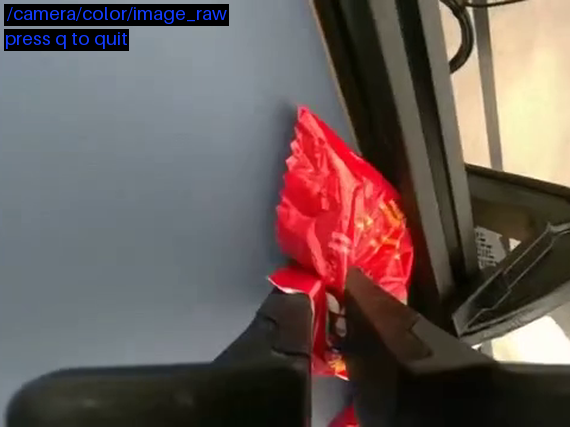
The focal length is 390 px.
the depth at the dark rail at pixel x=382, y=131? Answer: 10 cm
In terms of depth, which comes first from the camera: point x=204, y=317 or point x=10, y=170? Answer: point x=10, y=170
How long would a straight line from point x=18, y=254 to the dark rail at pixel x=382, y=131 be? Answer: 9 cm
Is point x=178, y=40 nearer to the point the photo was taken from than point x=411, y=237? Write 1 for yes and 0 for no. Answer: 1
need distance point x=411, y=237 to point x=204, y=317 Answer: 6 cm
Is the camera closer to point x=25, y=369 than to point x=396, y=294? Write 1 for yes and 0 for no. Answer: 1
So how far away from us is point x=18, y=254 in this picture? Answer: 7 cm
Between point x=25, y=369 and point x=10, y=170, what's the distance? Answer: 4 cm
